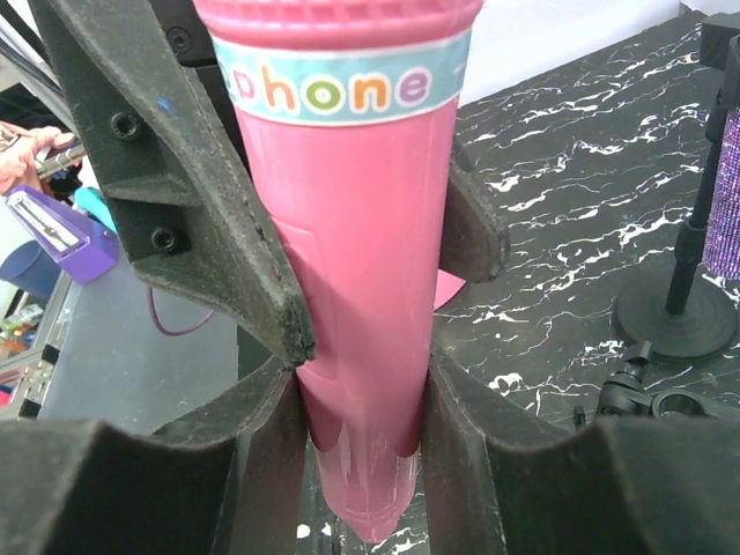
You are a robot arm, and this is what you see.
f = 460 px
The glittery purple microphone lies roughly 27.2 cm from the fingertips.
